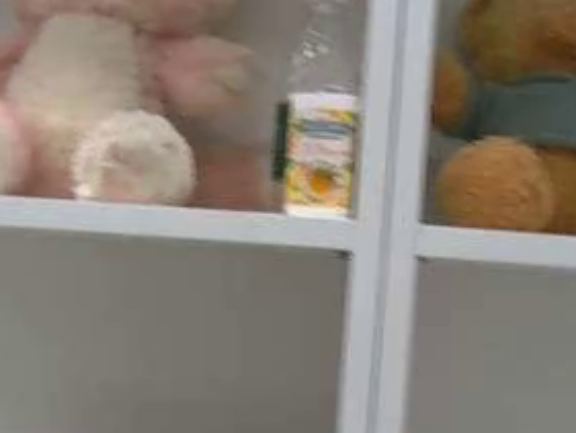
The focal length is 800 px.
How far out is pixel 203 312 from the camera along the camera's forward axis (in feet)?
2.35

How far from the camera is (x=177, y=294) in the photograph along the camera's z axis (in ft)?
2.36

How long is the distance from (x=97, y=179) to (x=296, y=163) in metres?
0.12

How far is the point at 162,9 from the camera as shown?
2.058 ft

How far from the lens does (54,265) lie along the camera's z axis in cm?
72.8

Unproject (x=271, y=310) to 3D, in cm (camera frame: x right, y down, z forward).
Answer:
(-1.5, 8.5, 71.2)

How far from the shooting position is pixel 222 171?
677mm

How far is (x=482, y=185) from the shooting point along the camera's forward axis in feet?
1.57

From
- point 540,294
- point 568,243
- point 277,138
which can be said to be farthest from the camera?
point 540,294

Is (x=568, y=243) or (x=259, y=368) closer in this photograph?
(x=568, y=243)

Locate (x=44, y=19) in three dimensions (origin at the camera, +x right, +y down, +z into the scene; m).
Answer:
(-0.184, -0.147, 0.629)

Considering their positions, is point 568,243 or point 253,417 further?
point 253,417

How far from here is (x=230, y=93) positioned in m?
0.61

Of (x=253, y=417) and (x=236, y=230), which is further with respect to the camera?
(x=253, y=417)

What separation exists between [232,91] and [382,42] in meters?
0.16

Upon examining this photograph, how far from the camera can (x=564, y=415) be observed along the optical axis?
686 mm

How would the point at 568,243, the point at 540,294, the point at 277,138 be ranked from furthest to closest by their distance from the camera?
the point at 540,294, the point at 277,138, the point at 568,243

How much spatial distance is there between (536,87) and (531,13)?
58 mm

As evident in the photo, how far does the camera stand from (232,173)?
67.5cm

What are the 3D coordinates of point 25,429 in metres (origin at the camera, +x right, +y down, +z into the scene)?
(-0.239, 0.194, 0.720)

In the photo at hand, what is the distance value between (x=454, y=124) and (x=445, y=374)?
225 millimetres

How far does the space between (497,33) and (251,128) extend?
0.716ft

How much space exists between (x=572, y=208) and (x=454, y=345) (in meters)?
0.19
